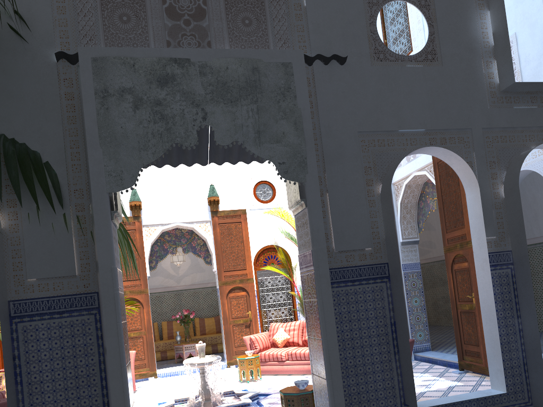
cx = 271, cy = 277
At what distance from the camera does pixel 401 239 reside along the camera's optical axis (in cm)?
623

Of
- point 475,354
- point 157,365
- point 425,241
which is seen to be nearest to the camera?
point 475,354

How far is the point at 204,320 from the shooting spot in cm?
945

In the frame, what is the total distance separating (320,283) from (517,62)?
2.95 m

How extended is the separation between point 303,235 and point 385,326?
83 centimetres

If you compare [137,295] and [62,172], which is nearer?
[62,172]

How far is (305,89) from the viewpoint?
107 inches

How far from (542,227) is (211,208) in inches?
195

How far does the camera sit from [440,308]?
948cm

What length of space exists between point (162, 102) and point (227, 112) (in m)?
0.35

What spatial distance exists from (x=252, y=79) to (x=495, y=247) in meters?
2.02

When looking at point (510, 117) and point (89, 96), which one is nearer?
point (89, 96)

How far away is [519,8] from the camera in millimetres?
3918

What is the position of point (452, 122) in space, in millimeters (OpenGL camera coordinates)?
(1267, 1079, -3249)

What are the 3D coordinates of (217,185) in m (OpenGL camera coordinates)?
(-0.88, 1.48, -7.54)

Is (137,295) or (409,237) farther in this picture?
(137,295)

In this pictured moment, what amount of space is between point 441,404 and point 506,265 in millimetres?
1085

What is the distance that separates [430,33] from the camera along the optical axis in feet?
10.7

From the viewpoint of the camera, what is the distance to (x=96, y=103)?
2453mm

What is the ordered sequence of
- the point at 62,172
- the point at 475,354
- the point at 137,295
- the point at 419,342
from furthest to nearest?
the point at 137,295 > the point at 419,342 > the point at 475,354 > the point at 62,172

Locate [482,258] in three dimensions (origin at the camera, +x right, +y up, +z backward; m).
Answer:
(1.42, 0.12, -3.14)

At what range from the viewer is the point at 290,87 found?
8.87ft

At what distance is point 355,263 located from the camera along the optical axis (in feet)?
9.92
